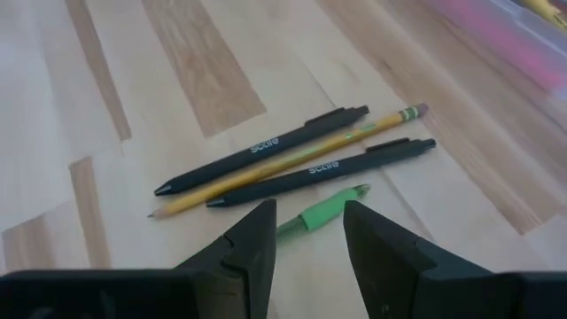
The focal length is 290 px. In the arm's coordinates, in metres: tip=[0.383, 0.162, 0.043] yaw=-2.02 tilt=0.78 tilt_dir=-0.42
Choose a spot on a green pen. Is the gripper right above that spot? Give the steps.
Green pen: at (323, 211)
Going straight down, the gripper lands at: (305, 237)
Gap right in the image ≈ 0.010 m
Gap up in the image ≈ 0.014 m
Image right, in the arm's axes = (cos(yaw), sin(yaw)) = (cos(-2.02), sin(-2.02)) = (-0.434, -0.901)
Image up, in the arm's axes = (-sin(yaw), cos(yaw)) = (0.901, -0.434)
Move = gap right × image right + gap up × image up = 0.010 × (-0.434, -0.901) + 0.014 × (0.901, -0.434) = (0.008, -0.015) m
New position = tip + move = (0.383, 0.162) + (0.008, -0.015) = (0.391, 0.147) m
Length of the move = √(0.008² + (-0.015)²) = 0.017 m
Lined up (within 0.02 m)? 0.017 < 0.02, so yes
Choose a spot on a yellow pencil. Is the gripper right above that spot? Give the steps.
Yellow pencil: at (283, 162)
Going straight down, the gripper lands at: (305, 237)
Gap right in the image ≈ -0.013 m
Gap up in the image ≈ 0.046 m
Image right, in the arm's axes = (cos(yaw), sin(yaw)) = (cos(-2.02), sin(-2.02)) = (-0.434, -0.901)
Image up, in the arm's axes = (-sin(yaw), cos(yaw)) = (0.901, -0.434)
Move = gap right × image right + gap up × image up = -0.013 × (-0.434, -0.901) + 0.046 × (0.901, -0.434) = (0.047, -0.008) m
New position = tip + move = (0.383, 0.162) + (0.047, -0.008) = (0.430, 0.154) m
Length of the move = √(0.047² + (-0.008)²) = 0.048 m
Lined up (within 0.02 m)? 0.048 ≥ 0.02, so no
